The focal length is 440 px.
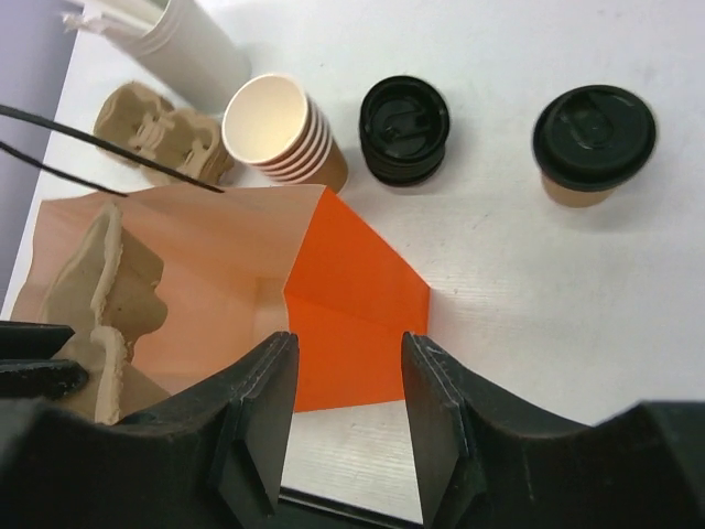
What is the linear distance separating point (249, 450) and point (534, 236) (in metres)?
0.402

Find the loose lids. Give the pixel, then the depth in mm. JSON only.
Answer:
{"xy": [404, 126], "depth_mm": 436}

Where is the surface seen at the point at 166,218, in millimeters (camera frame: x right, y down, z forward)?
(-127, -31, 300)

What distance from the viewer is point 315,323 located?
9.01 inches

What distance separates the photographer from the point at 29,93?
73.3cm

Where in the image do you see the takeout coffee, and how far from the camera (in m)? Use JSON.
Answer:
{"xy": [594, 144], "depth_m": 0.327}

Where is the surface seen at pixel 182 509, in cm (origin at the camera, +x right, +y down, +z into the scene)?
(-2.2, 3.3, 5.7)

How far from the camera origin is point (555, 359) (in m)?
0.395

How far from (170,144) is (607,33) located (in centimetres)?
51.8

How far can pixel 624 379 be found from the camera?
1.224 ft

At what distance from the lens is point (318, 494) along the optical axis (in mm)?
443

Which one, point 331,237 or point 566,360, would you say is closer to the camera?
point 331,237

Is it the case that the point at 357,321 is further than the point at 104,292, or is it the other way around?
the point at 357,321

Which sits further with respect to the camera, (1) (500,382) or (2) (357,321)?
(1) (500,382)

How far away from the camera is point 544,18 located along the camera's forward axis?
47.3 centimetres

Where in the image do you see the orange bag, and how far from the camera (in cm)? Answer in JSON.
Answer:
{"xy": [353, 299], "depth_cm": 26.3}

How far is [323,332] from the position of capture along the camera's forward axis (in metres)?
0.236

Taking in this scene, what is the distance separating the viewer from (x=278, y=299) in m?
0.462

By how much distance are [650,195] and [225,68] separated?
0.507 m

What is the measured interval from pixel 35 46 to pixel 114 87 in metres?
0.185
